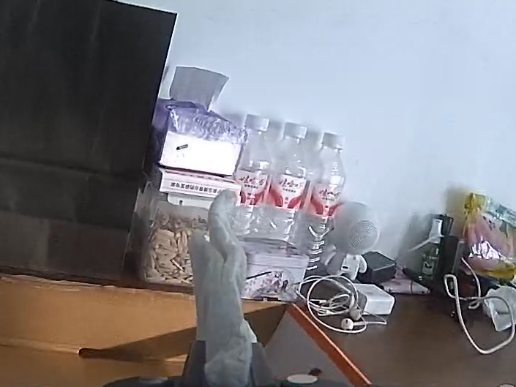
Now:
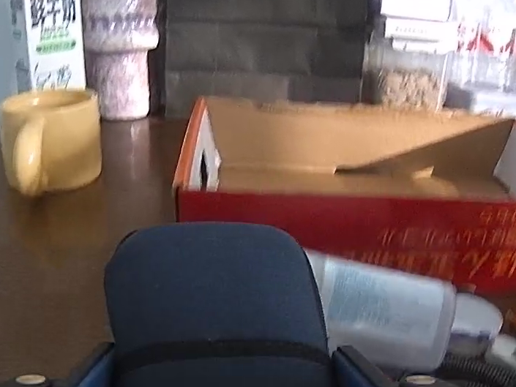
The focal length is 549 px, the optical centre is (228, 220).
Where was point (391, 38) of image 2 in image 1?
[166, 192]
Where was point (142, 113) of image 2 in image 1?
out of view
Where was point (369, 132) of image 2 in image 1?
[119, 313]
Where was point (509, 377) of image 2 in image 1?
out of view
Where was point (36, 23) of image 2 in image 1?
out of view
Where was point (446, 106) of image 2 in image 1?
hidden
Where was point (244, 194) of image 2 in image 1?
out of view
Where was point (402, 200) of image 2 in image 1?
out of view
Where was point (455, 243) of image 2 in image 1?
out of view
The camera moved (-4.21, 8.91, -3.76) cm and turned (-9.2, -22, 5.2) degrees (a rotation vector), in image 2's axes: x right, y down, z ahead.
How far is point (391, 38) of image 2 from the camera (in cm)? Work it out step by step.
Match in image 1: (166, 192)
Lens distortion: too large to triangulate
Estimated depth ≈ 63.0 cm
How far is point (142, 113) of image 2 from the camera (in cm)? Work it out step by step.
Match in image 1: out of view, so can't triangulate
Estimated depth ≈ 70.3 cm
